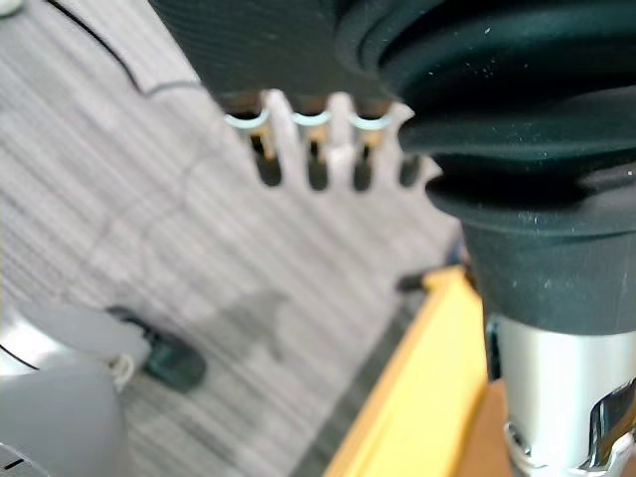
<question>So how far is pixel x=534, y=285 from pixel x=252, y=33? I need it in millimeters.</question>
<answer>Around 88 millimeters, point to point.</answer>
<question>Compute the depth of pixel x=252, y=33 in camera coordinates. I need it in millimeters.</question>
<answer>Approximately 73 millimeters.</answer>
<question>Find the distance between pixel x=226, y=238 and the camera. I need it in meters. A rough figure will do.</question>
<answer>Roughly 0.59 meters from the viewpoint.</answer>
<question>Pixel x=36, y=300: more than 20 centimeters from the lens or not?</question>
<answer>Yes.</answer>
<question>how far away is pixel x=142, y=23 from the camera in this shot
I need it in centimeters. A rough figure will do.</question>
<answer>Estimated at 59 centimeters.</answer>
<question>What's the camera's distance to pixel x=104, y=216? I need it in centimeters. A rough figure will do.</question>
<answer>Estimated at 50 centimeters.</answer>
